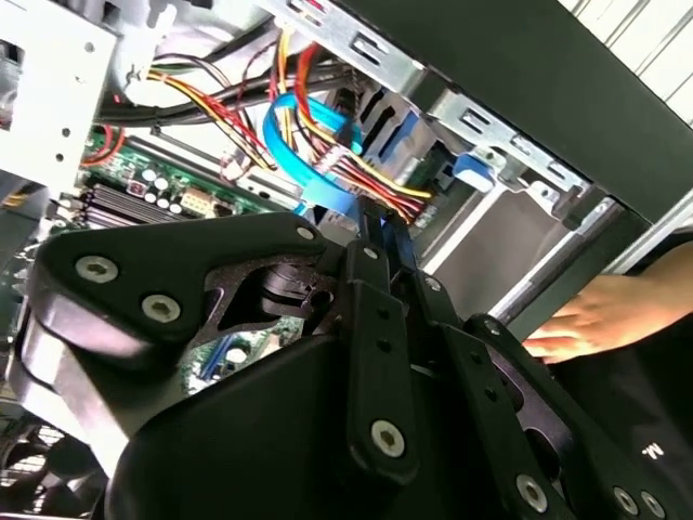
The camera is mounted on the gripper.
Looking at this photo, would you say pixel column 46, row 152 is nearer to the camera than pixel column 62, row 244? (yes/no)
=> no
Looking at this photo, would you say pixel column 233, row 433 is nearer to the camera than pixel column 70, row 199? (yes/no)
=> yes
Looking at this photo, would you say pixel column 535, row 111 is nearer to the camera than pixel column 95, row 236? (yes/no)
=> no
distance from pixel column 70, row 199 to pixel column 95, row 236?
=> 0.261 metres
